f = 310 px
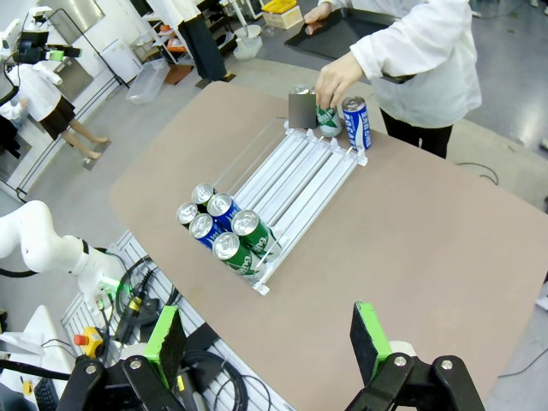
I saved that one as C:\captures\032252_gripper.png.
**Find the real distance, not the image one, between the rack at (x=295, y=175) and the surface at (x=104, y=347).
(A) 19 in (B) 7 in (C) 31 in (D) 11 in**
C

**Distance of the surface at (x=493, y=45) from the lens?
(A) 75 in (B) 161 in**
A

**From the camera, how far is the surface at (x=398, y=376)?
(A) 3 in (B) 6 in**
A

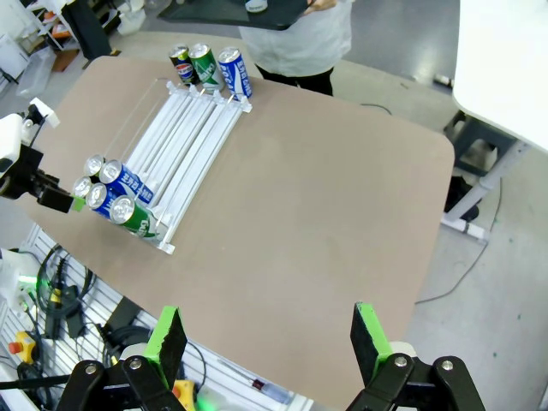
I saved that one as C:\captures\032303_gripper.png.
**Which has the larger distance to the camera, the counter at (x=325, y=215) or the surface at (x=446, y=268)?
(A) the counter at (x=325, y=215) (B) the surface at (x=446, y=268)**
B

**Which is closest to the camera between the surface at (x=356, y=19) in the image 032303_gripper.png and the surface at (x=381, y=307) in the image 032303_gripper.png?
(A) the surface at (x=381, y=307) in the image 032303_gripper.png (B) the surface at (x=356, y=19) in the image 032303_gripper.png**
A

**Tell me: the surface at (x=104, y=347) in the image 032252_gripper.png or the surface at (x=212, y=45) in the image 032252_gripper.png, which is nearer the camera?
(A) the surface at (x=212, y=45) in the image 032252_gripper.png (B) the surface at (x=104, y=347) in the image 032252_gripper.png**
B

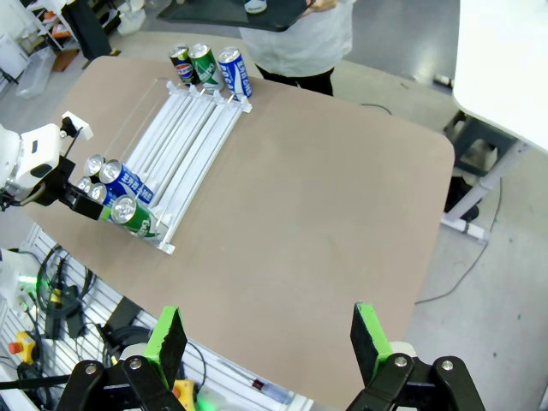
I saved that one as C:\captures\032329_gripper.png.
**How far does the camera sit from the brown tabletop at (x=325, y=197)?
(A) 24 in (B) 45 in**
A

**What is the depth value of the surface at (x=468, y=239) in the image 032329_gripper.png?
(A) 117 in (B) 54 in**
B

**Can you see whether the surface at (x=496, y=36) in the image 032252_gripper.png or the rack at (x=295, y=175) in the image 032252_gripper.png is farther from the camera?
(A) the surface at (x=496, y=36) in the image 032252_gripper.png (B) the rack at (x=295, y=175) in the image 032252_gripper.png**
A

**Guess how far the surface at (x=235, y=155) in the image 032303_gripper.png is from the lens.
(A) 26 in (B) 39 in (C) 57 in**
A

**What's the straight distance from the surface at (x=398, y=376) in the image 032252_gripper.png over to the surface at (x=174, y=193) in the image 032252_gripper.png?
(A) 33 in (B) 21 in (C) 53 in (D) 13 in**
A

